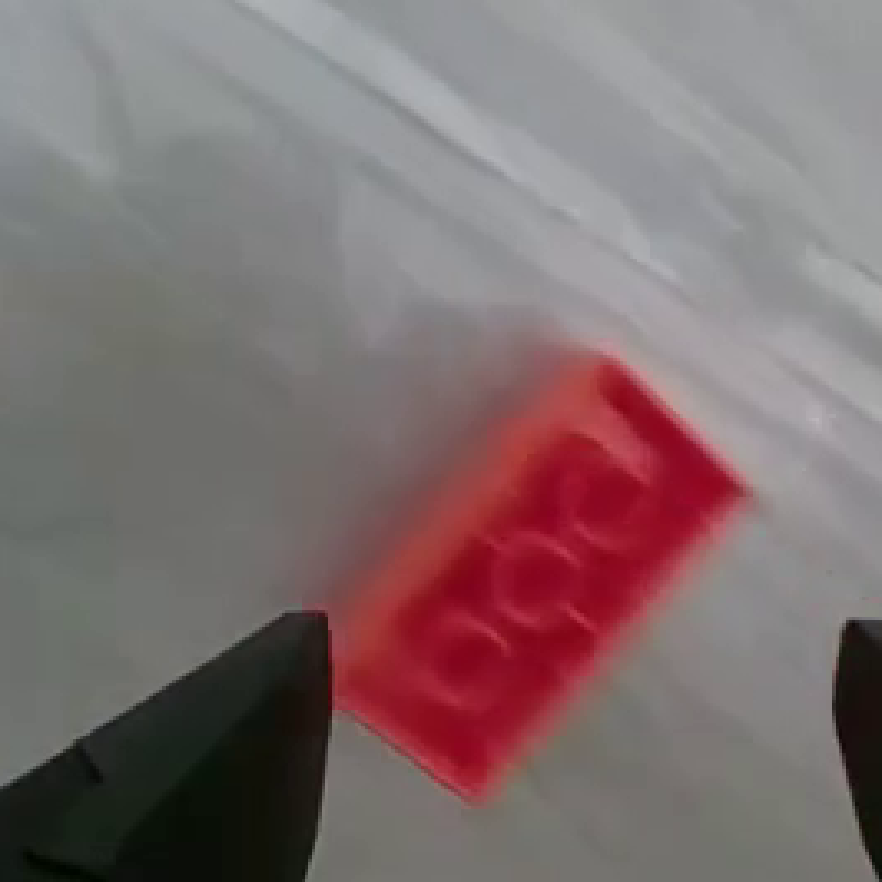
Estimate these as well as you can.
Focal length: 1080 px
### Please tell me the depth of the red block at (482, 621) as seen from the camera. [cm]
15.5 cm.

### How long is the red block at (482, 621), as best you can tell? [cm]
6.3 cm.

